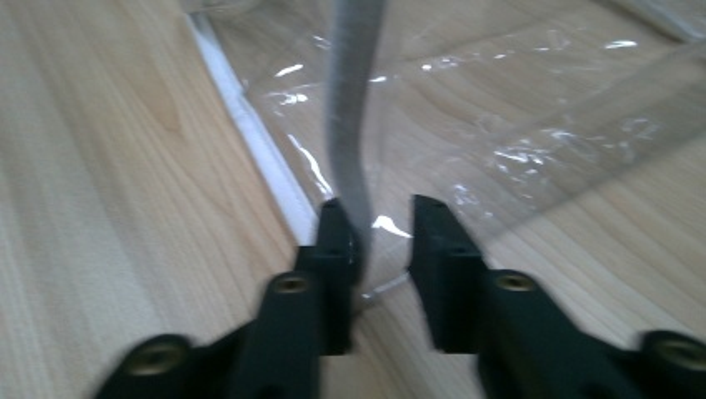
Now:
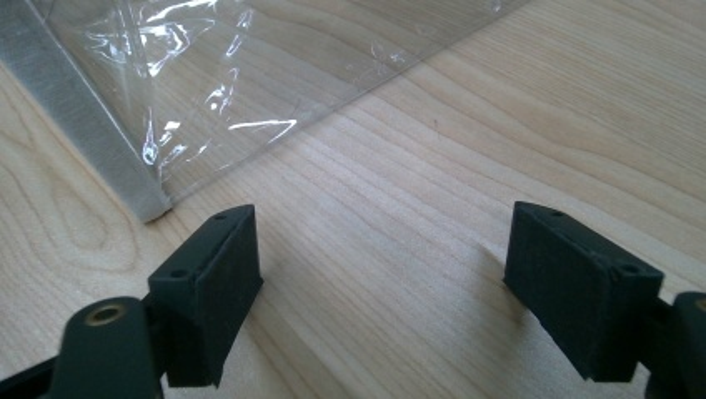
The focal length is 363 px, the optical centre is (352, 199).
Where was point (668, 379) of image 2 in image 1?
on the gripper
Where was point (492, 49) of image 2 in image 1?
[662, 185]
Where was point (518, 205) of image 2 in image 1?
on the gripper
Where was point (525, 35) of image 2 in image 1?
[698, 175]
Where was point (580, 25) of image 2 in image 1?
out of view
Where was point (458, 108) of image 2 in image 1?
[631, 249]
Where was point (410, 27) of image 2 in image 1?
[577, 146]
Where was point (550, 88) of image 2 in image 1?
out of view
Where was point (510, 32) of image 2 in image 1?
[681, 169]
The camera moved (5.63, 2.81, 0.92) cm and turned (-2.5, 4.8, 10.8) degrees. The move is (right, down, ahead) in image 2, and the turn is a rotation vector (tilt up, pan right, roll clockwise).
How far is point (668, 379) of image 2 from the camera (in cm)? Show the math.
Match in image 1: it moves with the camera, so can't triangulate
Depth by eye ≈ 5.6 cm
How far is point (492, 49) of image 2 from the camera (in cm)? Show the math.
Match in image 1: (662, 185)
Lens distortion: small
With the camera's turn undone = (662, 185) rotated by (2.5, -4.8, -10.8) degrees = (606, 119)
Parallax in x = 606 − 492 = 114 px
Pixels from centre = 606 − 352 = 254 px
Depth = (focal length × move right − pixels from centre × move ahead) ÷ parallax = (363 × 5.63 − 254 × 0.92) ÷ 114 = (2043.69 − 233.68) ÷ 114 = 1810.01 ÷ 114 = 15.9 cm
